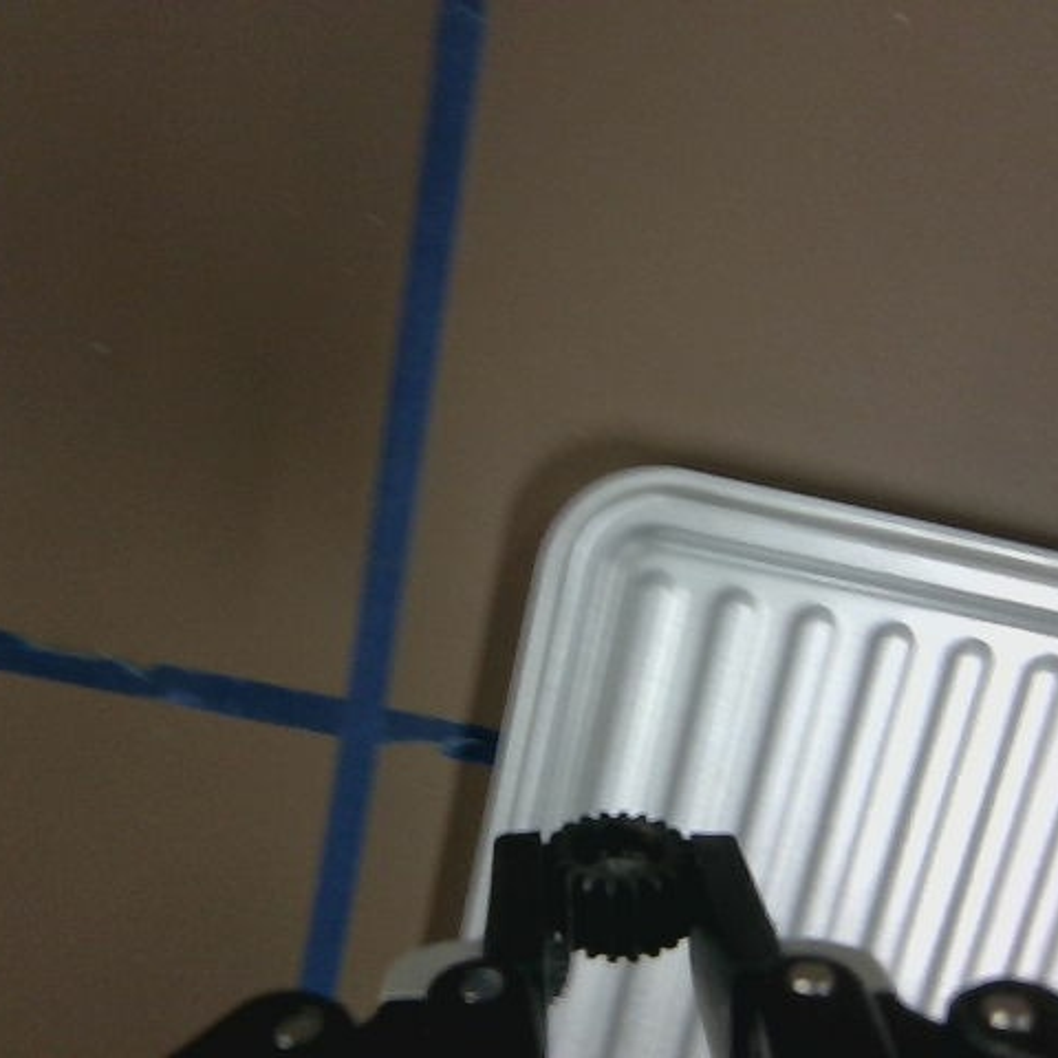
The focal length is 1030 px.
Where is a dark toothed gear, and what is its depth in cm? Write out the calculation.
Location: (620, 865)
Edge pixels: (614, 815), (634, 957)
Apparent span = √((634 - 614)² + (957 - 815)²) = 143 px
Real span ≈ 2.0 cm
Depth = focal length × real span / apparent span = 1030 × 2.0 / 143 = 14.4 cm
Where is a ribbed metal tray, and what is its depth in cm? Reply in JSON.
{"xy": [959, 739], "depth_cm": 25.8}
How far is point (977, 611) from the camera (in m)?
0.25
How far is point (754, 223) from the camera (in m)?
0.23
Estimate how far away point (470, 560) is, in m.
0.25
